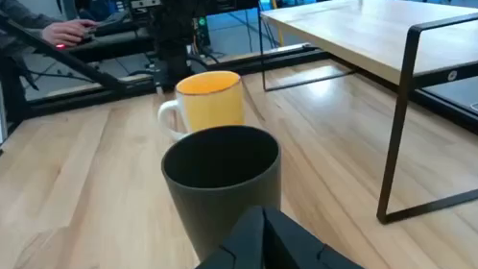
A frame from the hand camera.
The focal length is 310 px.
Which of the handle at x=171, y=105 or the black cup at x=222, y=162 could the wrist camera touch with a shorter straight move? the black cup
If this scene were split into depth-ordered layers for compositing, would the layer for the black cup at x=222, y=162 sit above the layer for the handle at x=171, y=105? yes
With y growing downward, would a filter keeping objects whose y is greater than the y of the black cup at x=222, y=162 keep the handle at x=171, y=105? no
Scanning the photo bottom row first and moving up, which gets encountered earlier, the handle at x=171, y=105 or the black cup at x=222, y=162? the black cup
